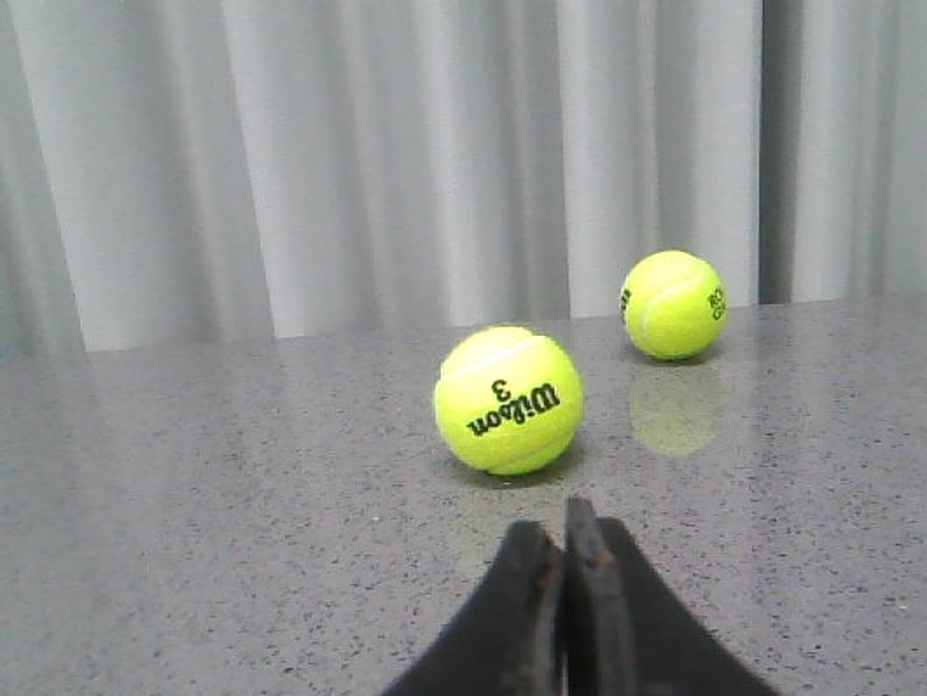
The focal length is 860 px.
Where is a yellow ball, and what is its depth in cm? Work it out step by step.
Pixel: (508, 401)
Opposite edges: (439, 379), (579, 422)
Size in the image = sqrt((579 - 439)^2 + (422 - 379)^2) = 146 px
Physical size: about 6.6 cm
Depth = focal length * physical size / size in the image = 860 * 6.6 / 146 = 38.9 cm
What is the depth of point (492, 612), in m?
0.092
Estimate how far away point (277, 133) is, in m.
0.625
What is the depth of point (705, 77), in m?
0.632
